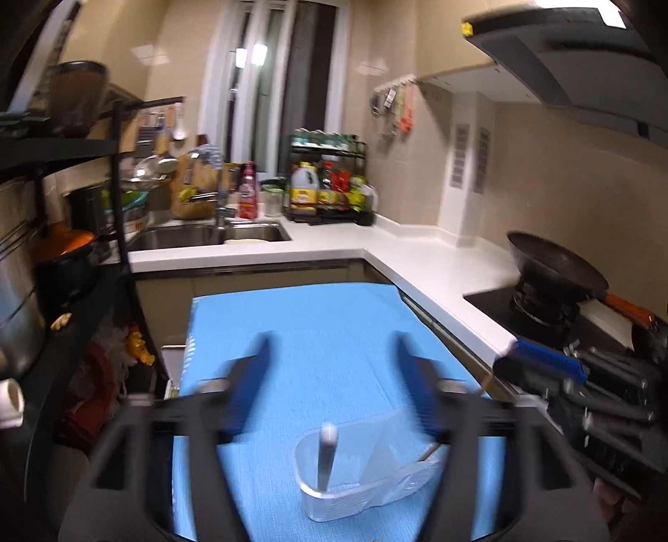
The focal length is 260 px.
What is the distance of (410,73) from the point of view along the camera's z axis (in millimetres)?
817

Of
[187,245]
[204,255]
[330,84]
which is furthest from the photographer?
[330,84]

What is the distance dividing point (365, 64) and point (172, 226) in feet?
4.460

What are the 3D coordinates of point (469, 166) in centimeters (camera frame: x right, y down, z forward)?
(56.1, -44.0, 90.5)

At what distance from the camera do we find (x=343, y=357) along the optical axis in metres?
0.455

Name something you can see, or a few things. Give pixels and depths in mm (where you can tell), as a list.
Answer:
- blue mat (334,333): 517 mm
- white-handled utensil (327,454)
- clear plastic holder (368,471)

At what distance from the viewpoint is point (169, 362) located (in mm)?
779

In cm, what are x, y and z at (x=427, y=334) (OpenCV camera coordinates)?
(20.7, 14.3, 53.8)

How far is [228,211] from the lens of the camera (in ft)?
3.661

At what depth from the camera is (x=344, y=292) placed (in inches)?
26.24

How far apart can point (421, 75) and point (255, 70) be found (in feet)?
2.904

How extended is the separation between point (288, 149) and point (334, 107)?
15.47 inches

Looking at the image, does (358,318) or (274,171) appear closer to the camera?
(358,318)

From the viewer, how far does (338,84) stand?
46.32 inches

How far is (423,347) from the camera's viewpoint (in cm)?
49.7

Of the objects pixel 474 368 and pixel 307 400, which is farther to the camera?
pixel 474 368

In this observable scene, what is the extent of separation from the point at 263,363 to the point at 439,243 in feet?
3.565

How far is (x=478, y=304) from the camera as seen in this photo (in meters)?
0.569
